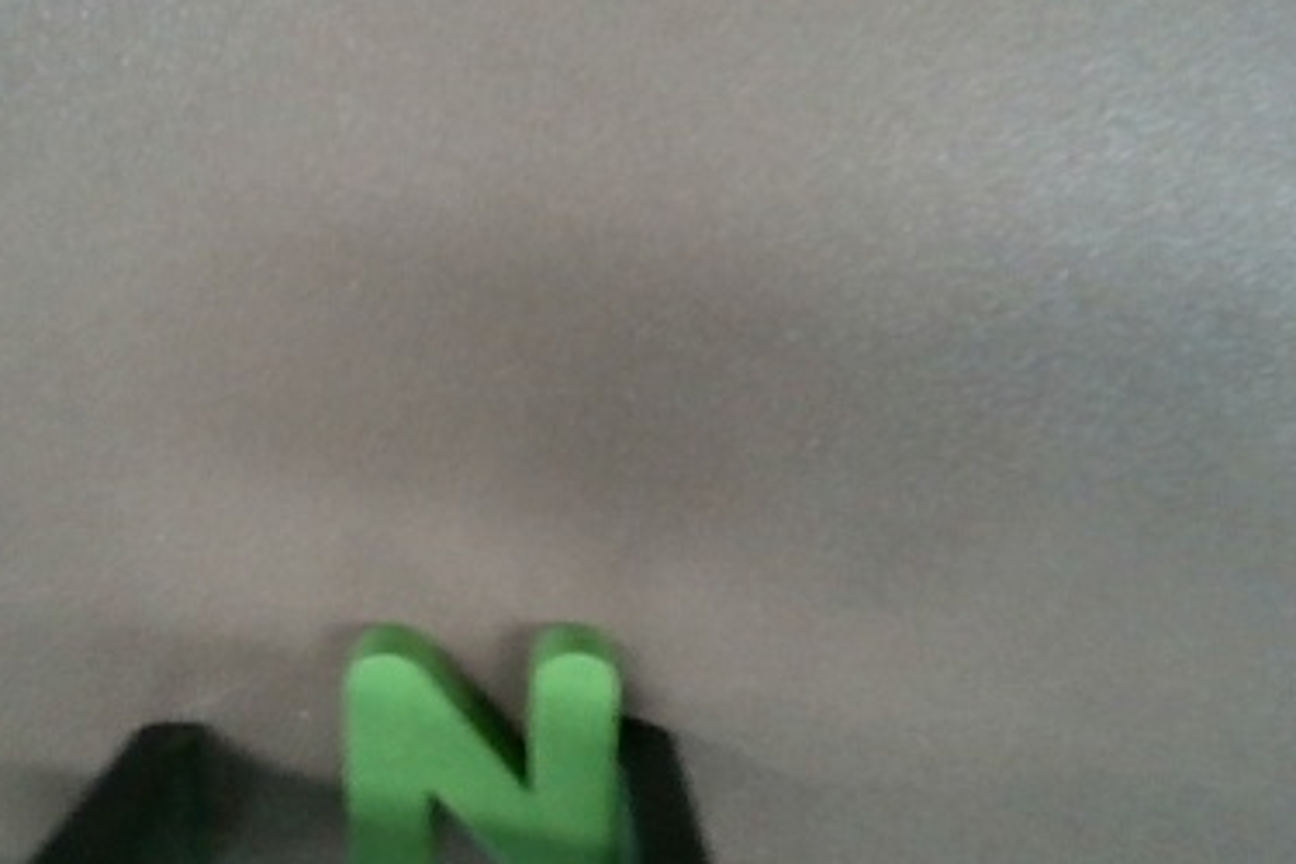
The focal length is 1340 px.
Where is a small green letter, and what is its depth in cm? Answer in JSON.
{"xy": [430, 744], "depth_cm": 14.5}
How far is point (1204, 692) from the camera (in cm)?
15.3
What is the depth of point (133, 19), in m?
0.140
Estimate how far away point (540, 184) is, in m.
0.143
